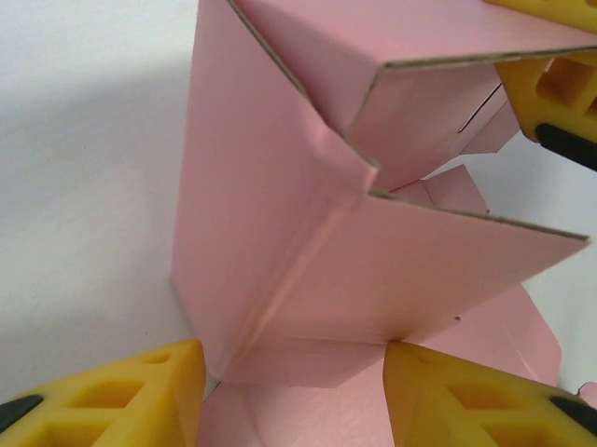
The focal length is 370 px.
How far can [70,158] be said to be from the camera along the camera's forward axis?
0.135m

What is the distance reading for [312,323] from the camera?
0.078 meters

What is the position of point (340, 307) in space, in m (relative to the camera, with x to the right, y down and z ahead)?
(0.009, 0.017, 0.073)

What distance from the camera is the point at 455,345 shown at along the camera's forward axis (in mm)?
182

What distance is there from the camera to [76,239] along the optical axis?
0.408ft

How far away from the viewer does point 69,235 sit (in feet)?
0.407

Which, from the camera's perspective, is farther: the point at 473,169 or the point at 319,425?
the point at 473,169

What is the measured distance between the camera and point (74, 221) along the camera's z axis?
0.127 metres

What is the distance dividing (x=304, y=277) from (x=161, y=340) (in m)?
0.084

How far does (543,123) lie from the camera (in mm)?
108

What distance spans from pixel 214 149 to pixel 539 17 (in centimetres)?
9.1

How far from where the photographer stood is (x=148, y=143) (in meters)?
0.152

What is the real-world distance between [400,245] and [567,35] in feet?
0.233

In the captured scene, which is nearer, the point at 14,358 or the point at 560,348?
the point at 14,358

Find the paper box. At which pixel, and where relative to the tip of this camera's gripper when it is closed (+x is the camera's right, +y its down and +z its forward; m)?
(280, 233), offset (-0.004, -0.033, -0.034)

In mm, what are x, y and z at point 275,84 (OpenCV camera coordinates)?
(-3, -20, 51)

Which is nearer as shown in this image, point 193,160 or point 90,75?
point 193,160
